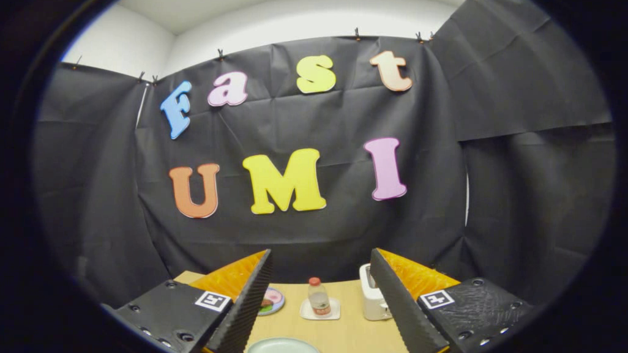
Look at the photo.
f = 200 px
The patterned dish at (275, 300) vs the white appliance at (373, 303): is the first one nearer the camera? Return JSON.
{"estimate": false}
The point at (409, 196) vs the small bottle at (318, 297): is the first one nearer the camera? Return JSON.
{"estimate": false}
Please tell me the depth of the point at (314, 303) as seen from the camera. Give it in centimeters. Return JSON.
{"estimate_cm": 46.8}
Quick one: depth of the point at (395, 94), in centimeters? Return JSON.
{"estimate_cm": 81.1}
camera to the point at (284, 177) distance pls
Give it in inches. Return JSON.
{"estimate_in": 33.2}
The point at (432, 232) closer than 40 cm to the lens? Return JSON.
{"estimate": false}
